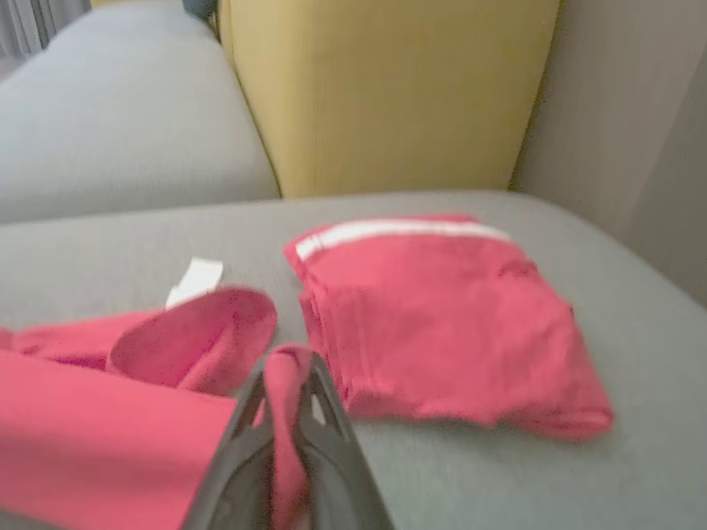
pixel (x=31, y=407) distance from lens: 13.9cm.
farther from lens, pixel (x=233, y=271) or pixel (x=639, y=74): Pixel (x=639, y=74).
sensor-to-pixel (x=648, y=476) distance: 24.4cm.
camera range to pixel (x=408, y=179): 63.8cm.
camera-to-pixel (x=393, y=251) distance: 30.7cm.
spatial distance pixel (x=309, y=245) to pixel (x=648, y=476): 23.1cm.
